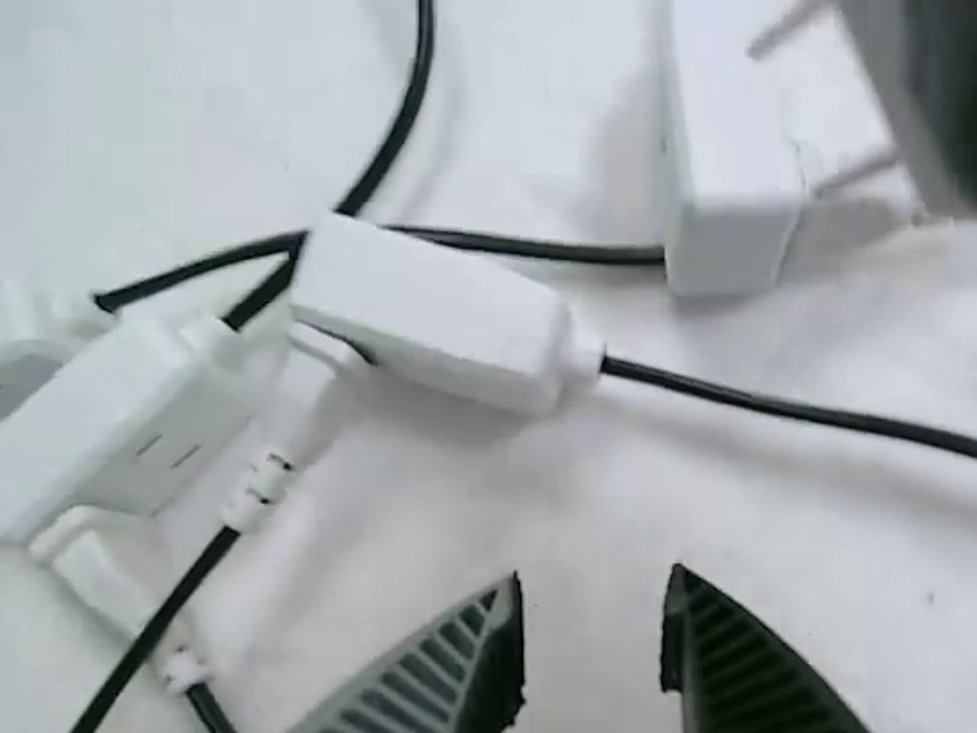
Roughly how far is the white plug at (445, 327) from the white outlet socket at (107, 423) in the actual scene, in cm?

Somewhere around 6.2 cm.

Okay, and how long is the white plug, in cm?

Maybe 5.2 cm.

